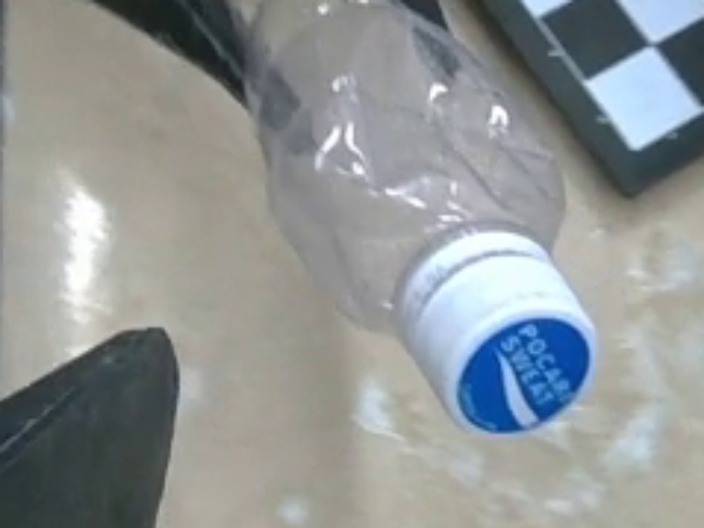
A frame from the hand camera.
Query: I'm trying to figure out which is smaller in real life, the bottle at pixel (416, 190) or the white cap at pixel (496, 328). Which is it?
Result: the white cap
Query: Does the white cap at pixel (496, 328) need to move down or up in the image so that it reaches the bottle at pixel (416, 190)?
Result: up
